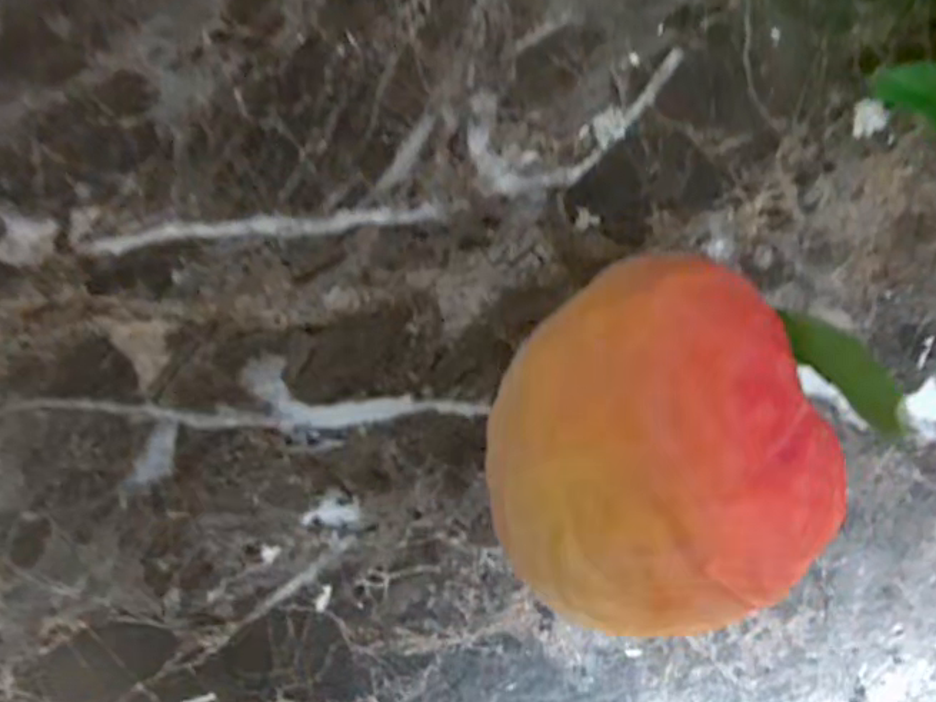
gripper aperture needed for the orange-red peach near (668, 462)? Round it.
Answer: 0.06 m
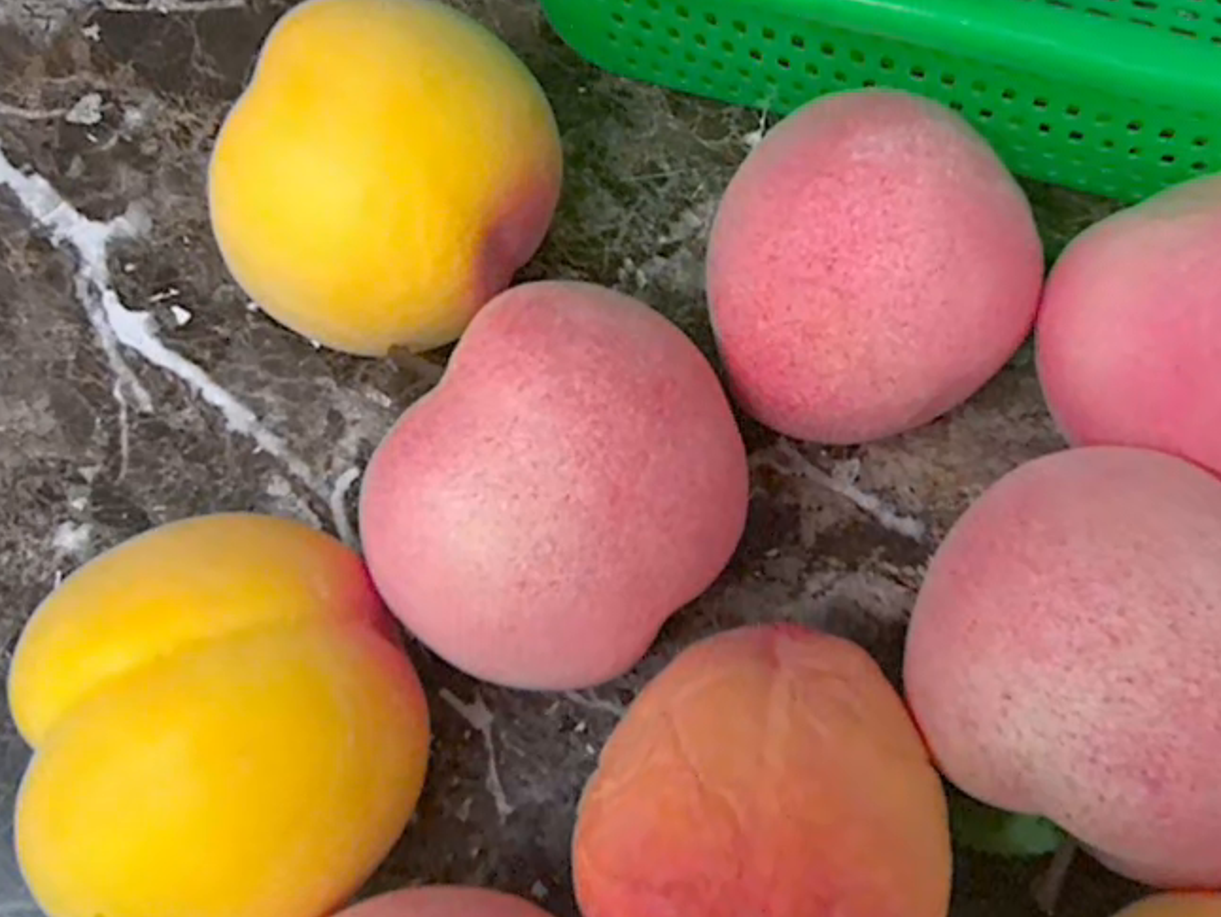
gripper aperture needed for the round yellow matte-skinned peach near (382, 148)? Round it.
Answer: 0.07 m
